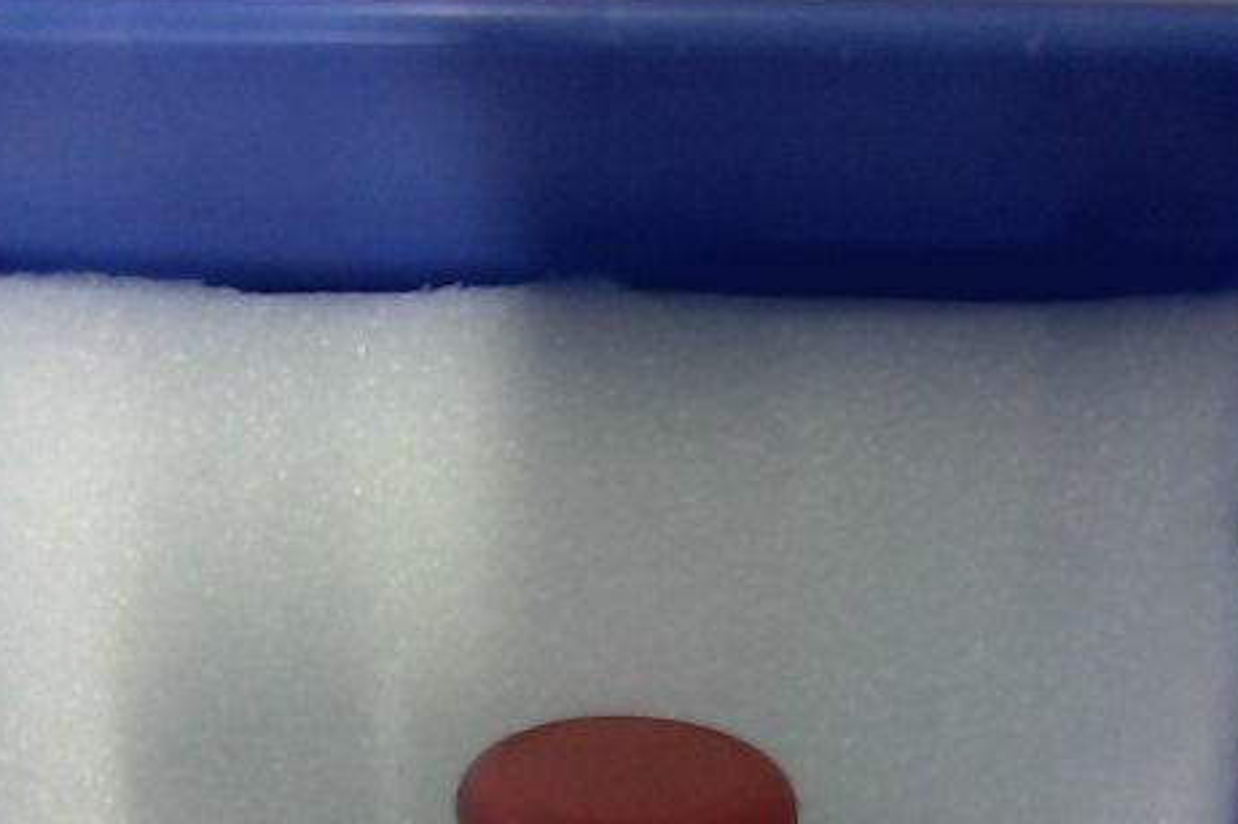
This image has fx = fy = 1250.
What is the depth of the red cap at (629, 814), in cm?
13.6
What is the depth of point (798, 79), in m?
0.118
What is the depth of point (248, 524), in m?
0.156
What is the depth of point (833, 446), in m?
0.156
